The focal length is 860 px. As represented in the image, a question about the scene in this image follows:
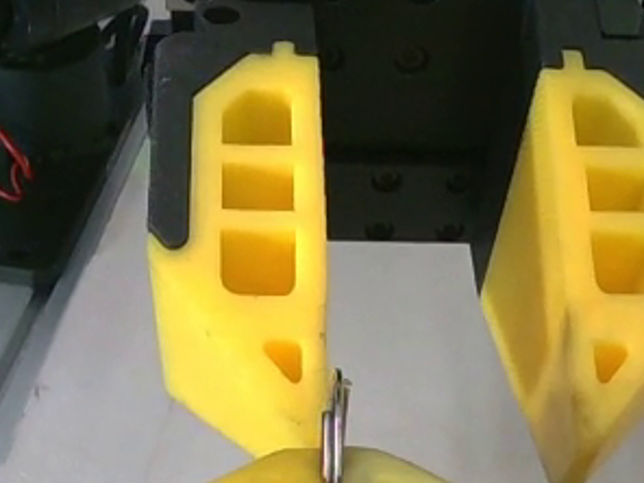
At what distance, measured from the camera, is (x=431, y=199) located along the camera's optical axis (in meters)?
0.179

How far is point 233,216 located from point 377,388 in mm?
243

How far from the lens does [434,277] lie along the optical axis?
1.317 feet

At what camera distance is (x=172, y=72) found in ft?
0.440

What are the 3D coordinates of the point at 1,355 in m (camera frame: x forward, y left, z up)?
(0.353, 0.132, -0.047)

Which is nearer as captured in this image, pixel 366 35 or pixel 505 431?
pixel 366 35

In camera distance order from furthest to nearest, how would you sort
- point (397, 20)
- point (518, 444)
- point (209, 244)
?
1. point (518, 444)
2. point (397, 20)
3. point (209, 244)

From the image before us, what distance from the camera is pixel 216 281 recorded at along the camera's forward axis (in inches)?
4.62

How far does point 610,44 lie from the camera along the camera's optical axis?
0.143m

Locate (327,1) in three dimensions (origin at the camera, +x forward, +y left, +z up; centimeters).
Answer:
(15.0, -0.1, 4.3)

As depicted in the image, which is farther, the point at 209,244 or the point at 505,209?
the point at 505,209

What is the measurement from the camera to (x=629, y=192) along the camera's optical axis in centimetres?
13.3

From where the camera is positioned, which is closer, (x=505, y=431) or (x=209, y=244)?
(x=209, y=244)

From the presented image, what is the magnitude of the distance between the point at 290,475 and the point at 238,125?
0.065 m

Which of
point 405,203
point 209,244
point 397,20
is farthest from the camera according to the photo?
point 405,203

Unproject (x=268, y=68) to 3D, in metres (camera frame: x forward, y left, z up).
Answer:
(0.136, 0.009, 0.028)

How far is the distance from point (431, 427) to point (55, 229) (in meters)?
0.189

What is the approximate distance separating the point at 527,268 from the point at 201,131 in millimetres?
58

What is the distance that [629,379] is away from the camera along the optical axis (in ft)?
0.382

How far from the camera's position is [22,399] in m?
0.339

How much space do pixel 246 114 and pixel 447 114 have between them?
0.161 ft

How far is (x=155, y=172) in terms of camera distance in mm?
125

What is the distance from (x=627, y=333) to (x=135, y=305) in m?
0.285
